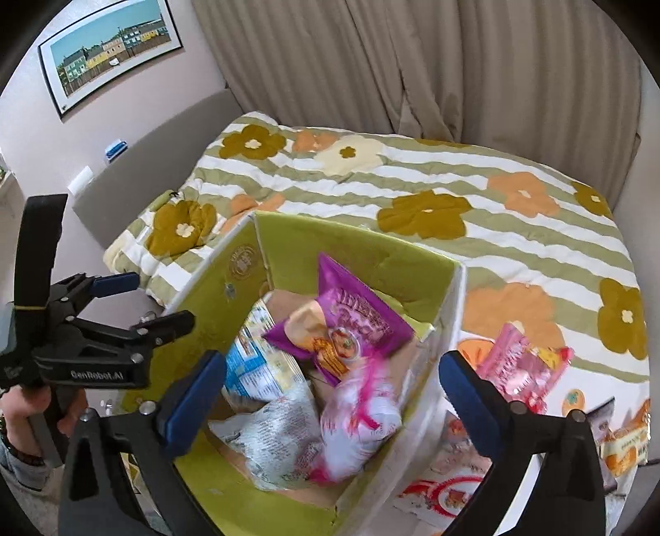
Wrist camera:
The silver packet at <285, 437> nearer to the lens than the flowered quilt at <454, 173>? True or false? true
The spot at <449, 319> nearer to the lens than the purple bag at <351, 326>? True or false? true
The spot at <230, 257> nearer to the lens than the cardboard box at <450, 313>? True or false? false
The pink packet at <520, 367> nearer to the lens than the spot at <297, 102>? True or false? true
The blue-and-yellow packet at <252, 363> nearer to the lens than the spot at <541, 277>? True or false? true
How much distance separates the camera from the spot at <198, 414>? approximately 0.078 m
